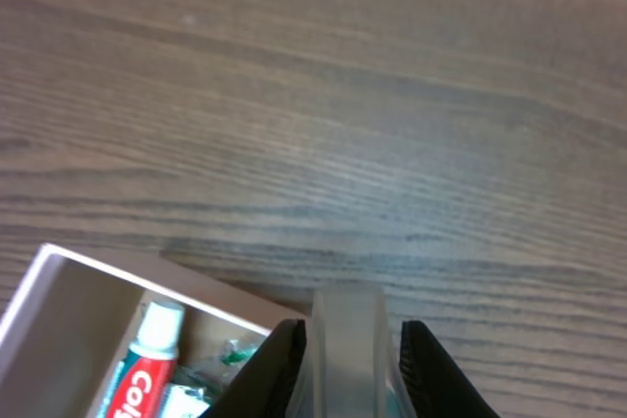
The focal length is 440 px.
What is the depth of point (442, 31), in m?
0.29
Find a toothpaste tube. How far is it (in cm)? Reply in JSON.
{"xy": [142, 372], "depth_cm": 19.6}
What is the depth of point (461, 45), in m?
0.29
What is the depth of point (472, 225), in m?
0.27
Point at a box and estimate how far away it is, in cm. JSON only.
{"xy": [41, 378], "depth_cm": 17.8}
